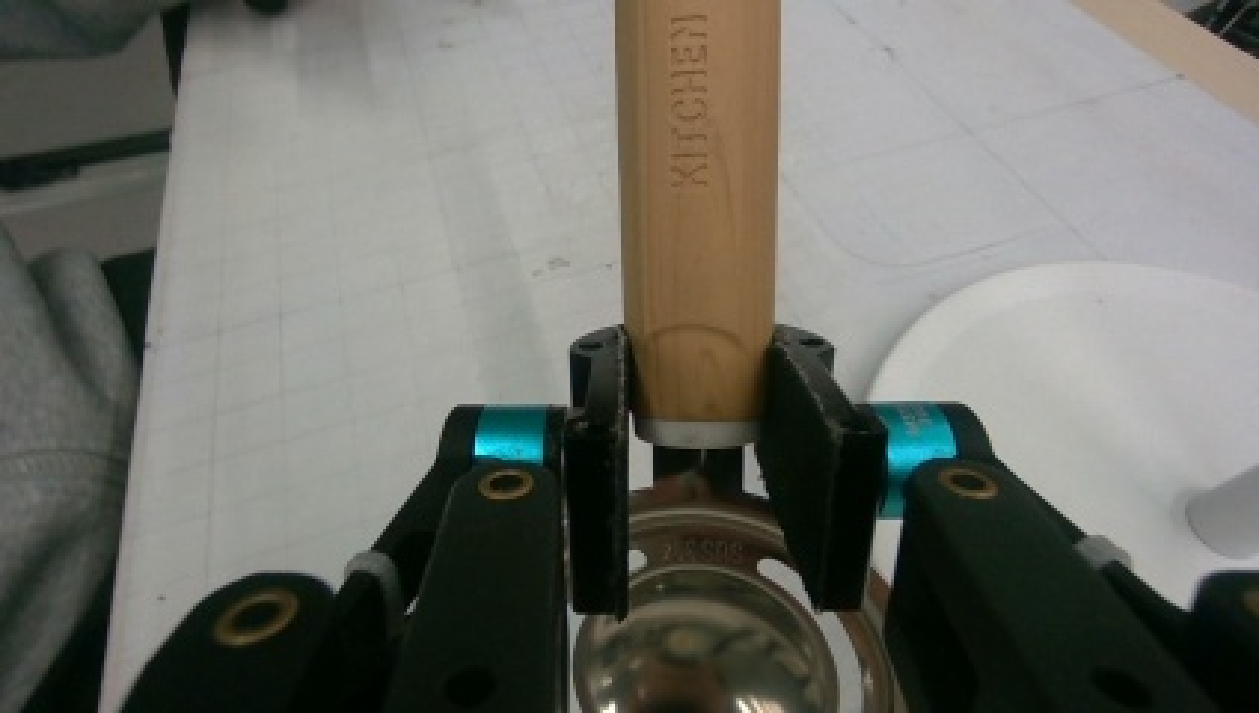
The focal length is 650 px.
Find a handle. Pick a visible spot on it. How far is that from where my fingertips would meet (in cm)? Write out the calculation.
Where the fingertips would meet: at (680, 393), depth: about 11.2 cm
Handle: at (696, 46), depth: about 9.0 cm
Forward = object depth - fingertip depth = 9.0 - 11.2 = -2.2 cm
Right of the fingertips: about 0.1 cm
Down from the fingertips: about -5.0 cm
Distance = sqrt(forward^2 + right^2 + down^2) = sqrt((-2.2)^2 + 0.1^2 + (-5.0)^2) = 5.5 cm
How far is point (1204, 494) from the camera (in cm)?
17.9
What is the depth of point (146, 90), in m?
1.21
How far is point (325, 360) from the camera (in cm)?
24.2
